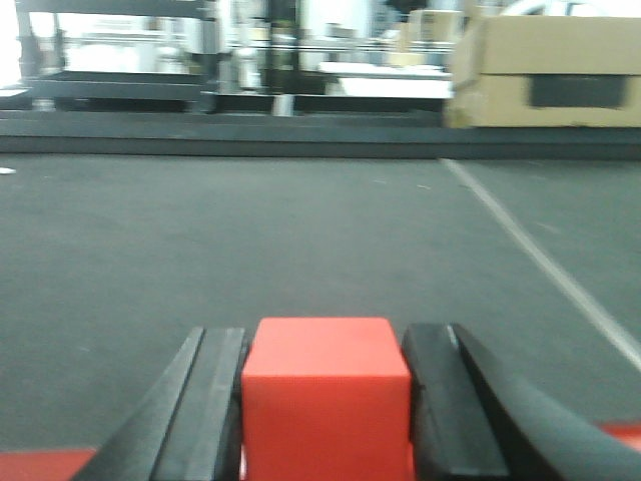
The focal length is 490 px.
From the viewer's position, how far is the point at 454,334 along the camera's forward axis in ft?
0.354

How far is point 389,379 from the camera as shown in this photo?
0.097 metres

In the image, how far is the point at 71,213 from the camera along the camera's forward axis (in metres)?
0.862

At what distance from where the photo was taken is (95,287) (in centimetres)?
64.9

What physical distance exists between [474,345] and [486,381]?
1.7 cm

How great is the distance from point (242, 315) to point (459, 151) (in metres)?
0.810

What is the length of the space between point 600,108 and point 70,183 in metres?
1.213

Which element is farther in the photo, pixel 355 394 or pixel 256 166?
pixel 256 166

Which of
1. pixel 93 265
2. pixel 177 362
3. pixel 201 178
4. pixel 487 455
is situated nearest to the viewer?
pixel 487 455

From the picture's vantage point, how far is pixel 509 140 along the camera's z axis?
4.009ft

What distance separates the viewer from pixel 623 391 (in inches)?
19.54

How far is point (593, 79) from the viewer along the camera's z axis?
118.3cm

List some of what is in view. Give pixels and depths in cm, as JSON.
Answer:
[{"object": "dark grey mat", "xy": [301, 242], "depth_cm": 78.5}, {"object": "magnetic block", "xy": [326, 396], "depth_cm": 10.0}]

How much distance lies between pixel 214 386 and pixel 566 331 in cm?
59.1

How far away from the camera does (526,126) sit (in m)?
1.228

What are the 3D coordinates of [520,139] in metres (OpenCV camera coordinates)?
(0.491, -0.207, 1.223)

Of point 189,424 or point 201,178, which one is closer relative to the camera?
point 189,424

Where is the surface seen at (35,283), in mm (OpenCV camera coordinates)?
(-374, 77, 656)
